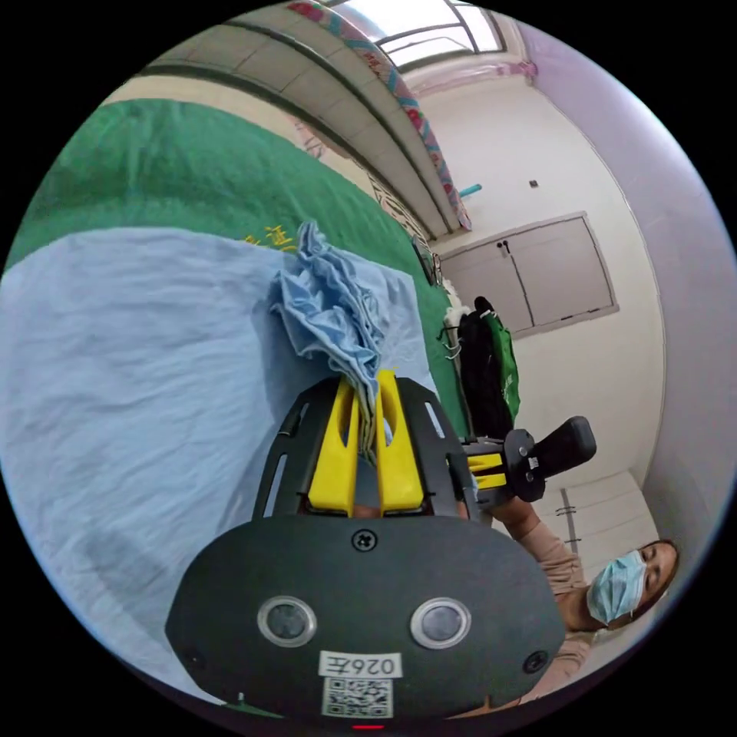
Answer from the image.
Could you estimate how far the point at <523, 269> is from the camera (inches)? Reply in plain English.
Looking through the camera, the point at <523, 269> is about 80.5 in away.
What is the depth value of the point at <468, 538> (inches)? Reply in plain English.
Along the camera's viewing axis, the point at <468, 538> is 1.8 in out.
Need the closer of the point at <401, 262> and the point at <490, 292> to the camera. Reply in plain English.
Comparing how far the point at <401, 262> and the point at <490, 292> are from the camera, the nearer is the point at <401, 262>.
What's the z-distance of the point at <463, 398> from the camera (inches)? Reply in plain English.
From where the picture was taken, the point at <463, 398> is about 33.2 in away.
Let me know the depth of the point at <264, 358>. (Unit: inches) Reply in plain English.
Looking through the camera, the point at <264, 358> is about 6.5 in away.
